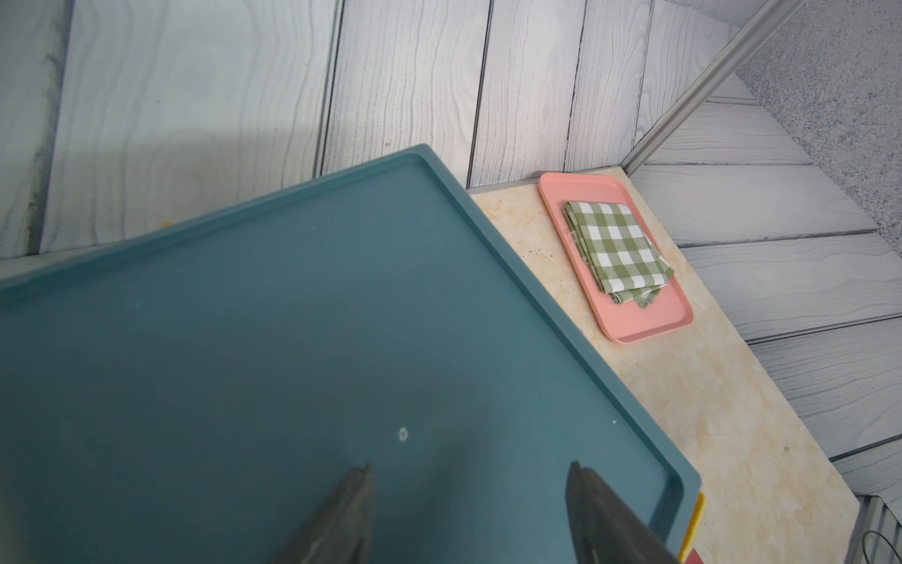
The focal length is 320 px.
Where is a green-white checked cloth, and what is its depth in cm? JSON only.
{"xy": [631, 271], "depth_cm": 52.9}
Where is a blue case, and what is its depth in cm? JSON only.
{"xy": [227, 357], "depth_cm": 10.0}
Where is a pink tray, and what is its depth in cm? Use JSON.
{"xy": [631, 324], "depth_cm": 49.8}
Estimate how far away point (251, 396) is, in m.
0.10
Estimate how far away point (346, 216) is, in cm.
14.5
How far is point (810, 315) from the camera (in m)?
0.56
